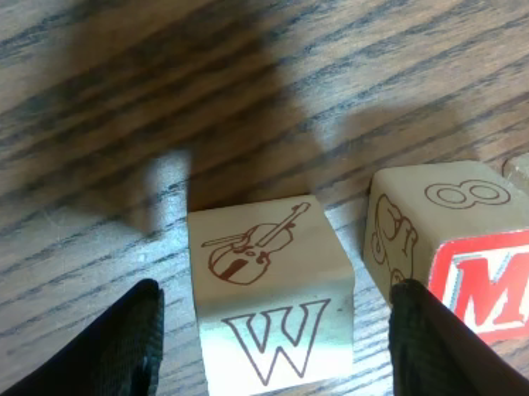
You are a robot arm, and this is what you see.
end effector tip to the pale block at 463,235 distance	4.2 cm
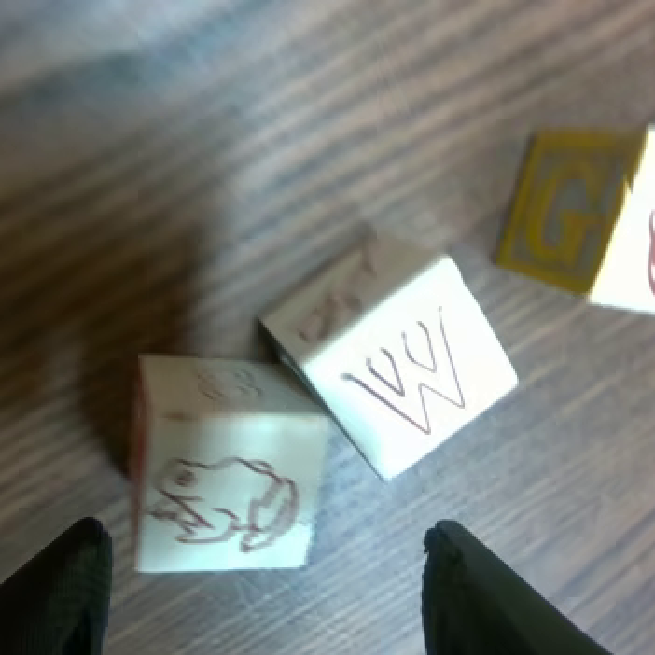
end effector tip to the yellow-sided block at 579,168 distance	9.0 cm
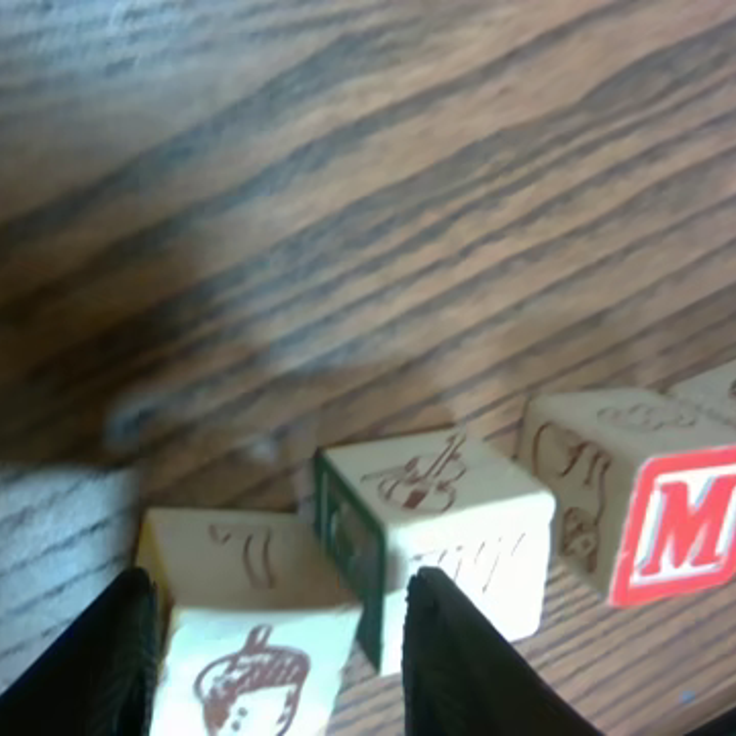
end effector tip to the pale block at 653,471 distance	6.9 cm
